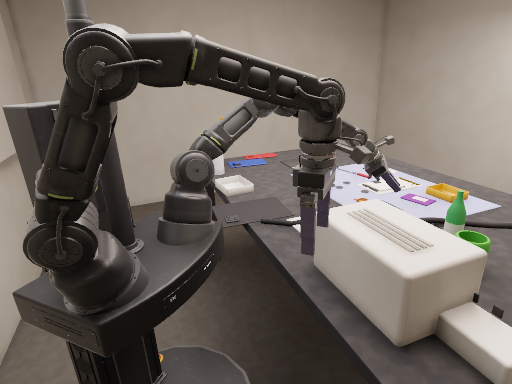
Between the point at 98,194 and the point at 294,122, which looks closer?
the point at 98,194

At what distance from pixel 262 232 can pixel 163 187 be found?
2.548 meters

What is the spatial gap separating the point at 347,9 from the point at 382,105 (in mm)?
1216

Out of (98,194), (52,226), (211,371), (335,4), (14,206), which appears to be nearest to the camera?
(52,226)

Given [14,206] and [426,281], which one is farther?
[14,206]

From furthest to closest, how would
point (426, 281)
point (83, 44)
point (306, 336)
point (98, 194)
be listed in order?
point (306, 336), point (98, 194), point (426, 281), point (83, 44)

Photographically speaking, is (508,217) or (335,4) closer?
(508,217)

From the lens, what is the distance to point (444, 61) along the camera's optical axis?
317.8cm

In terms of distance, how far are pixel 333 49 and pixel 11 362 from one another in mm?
3891

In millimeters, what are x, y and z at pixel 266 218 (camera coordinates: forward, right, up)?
(1250, 41, -104)

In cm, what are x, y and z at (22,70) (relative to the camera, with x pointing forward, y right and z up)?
(265.4, -195.4, 101.7)

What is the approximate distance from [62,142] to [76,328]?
1.217ft

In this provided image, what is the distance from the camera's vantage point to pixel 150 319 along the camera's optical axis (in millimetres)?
656

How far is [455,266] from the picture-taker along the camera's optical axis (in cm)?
62.9

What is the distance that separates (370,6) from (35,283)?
165.65 inches

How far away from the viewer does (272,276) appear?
7.003 ft

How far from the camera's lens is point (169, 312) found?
69.7 cm

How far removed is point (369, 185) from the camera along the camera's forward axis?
1.523m

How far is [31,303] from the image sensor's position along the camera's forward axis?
2.141 ft

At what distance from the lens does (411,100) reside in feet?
11.900

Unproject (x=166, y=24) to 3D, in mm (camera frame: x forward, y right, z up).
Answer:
(2997, -846, 1583)

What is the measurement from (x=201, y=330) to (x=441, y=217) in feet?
4.240

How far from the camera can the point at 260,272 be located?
2183mm
